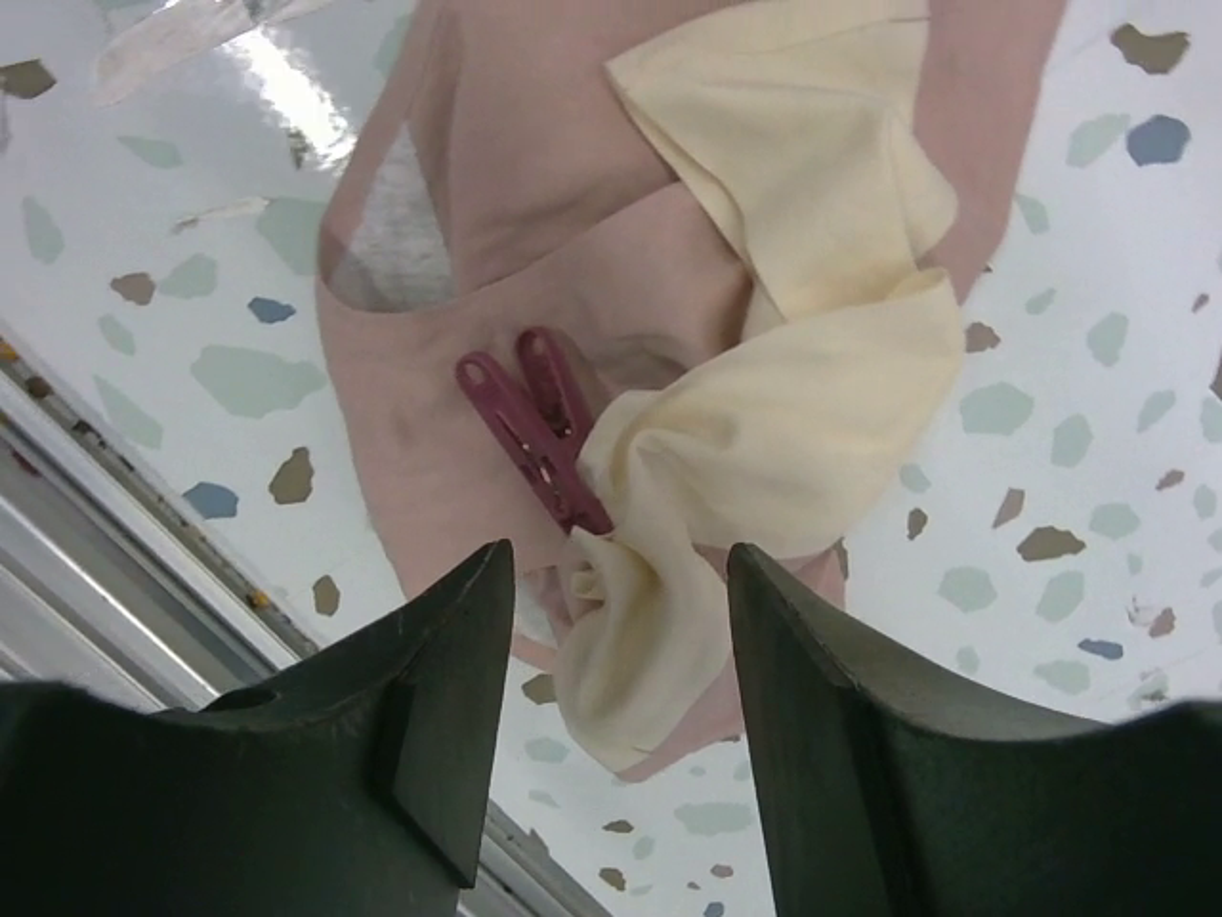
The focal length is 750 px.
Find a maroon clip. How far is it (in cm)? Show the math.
Position in the image: (541, 421)
Opposite edges: (508, 456), (590, 421)
Size in pixels = √((590 − 508)² + (456 − 421)²) = 89 px
Actual size ≈ 2.3 cm
Distance from the camera = focal length × actual size / size in pixels = 750 × 2.3 / 89 = 19.4 cm
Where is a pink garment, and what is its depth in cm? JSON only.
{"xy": [575, 234], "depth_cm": 18.3}
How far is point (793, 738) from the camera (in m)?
0.093
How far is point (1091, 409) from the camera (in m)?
0.214
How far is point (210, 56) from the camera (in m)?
0.176
